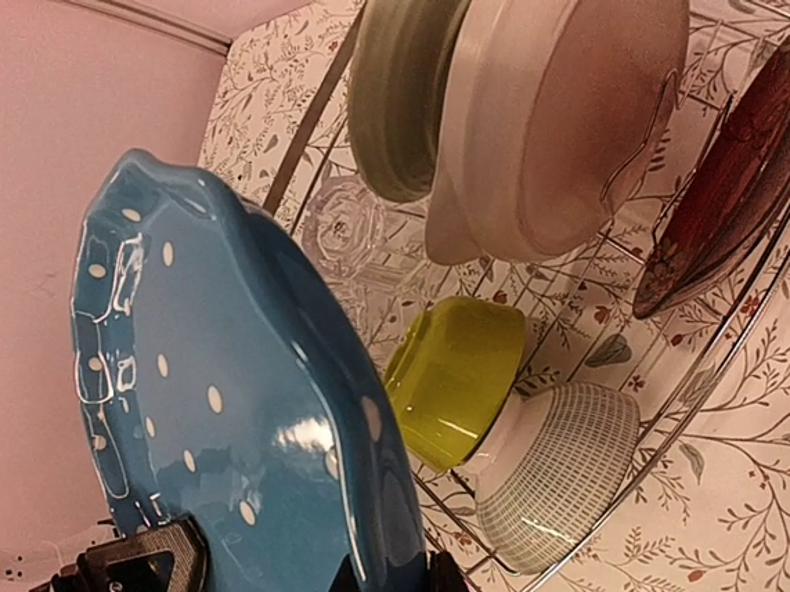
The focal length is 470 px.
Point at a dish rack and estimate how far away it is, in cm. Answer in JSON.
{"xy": [576, 298], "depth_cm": 29.8}
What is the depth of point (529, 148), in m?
0.150
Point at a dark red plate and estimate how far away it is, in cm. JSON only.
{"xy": [782, 141], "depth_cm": 10.0}
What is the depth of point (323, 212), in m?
0.290
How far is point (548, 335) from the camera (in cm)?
31.0
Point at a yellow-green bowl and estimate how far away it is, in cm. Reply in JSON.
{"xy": [450, 374], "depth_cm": 24.3}
